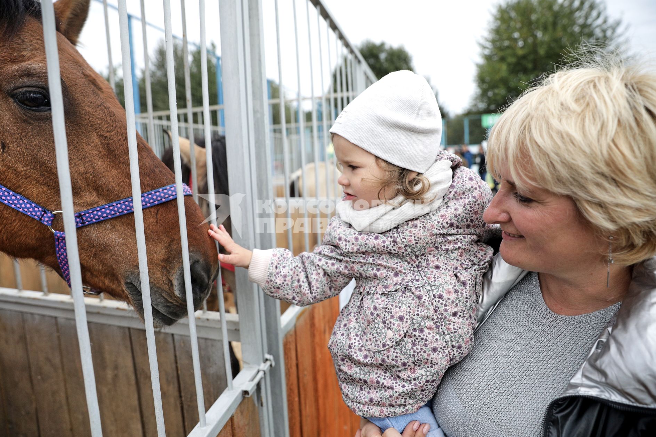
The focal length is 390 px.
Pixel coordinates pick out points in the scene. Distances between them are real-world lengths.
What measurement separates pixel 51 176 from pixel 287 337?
45.7 inches

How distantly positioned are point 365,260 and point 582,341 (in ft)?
1.88

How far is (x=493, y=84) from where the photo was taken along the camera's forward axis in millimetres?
21241

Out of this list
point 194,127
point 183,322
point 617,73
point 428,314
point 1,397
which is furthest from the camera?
point 194,127

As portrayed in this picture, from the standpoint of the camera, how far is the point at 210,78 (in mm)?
15316

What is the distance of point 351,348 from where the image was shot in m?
1.13

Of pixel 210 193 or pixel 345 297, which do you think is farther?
pixel 345 297

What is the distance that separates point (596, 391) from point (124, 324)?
2128 mm

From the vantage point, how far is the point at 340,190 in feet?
13.7

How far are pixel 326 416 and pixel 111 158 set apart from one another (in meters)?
1.88

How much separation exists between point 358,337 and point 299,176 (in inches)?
178

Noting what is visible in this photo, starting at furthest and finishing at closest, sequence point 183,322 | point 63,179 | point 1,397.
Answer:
point 1,397, point 183,322, point 63,179

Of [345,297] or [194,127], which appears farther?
[194,127]

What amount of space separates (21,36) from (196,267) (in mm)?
831

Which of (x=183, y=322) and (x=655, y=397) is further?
(x=183, y=322)

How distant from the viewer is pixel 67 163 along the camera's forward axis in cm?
62

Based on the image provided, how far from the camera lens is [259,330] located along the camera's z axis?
1508mm

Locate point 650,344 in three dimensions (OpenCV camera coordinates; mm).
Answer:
(622, 242, 752)

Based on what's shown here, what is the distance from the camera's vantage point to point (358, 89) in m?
3.88

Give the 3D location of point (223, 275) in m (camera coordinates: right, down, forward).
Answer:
(-0.72, 0.39, 2.70)

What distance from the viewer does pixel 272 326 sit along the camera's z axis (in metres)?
1.63

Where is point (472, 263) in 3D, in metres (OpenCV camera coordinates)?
(0.43, 0.13, 1.15)

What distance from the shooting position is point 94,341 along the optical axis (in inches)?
86.7
